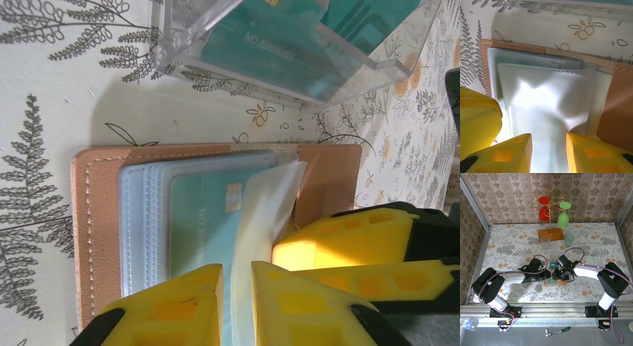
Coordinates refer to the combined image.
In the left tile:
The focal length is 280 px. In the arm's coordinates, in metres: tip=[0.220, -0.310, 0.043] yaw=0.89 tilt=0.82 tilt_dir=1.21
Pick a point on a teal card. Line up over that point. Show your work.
Teal card: at (205, 216)
Spot straight below the gripper: (211, 261)
Offset right in the image ≈ -0.002 m
Offset up in the image ≈ 0.019 m
Image right, in the arm's axes = (cos(yaw), sin(yaw)) = (cos(0.89), sin(0.89)) = (0.629, 0.777)
Image up, in the arm's axes = (-sin(yaw), cos(yaw)) = (-0.777, 0.629)
Move = offset right · image right + offset up · image up = -0.002 · (0.629, 0.777) + 0.019 · (-0.777, 0.629) = (-0.016, 0.010) m
Target = tip + move = (0.220, -0.310) + (-0.016, 0.010) = (0.204, -0.300) m
Distance to move = √((-0.016)² + 0.010²) = 0.019 m
Lined up to begin with (within 0.02 m)? 0.019 < 0.02, so yes
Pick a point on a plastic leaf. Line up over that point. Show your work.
Plastic leaf: at (266, 209)
Spot straight below the gripper: (211, 261)
Offset right in the image ≈ 0.032 m
Offset up in the image ≈ 0.012 m
Image right, in the arm's axes = (cos(yaw), sin(yaw)) = (cos(0.89), sin(0.89)) = (0.629, 0.777)
Image up, in the arm's axes = (-sin(yaw), cos(yaw)) = (-0.777, 0.629)
Move = offset right · image right + offset up · image up = 0.032 · (0.629, 0.777) + 0.012 · (-0.777, 0.629) = (0.011, 0.032) m
Target = tip + move = (0.220, -0.310) + (0.011, 0.032) = (0.231, -0.278) m
Distance to move = √(0.011² + 0.032²) = 0.034 m
Lined up to begin with (within 0.02 m)? 0.034 ≥ 0.02, so no
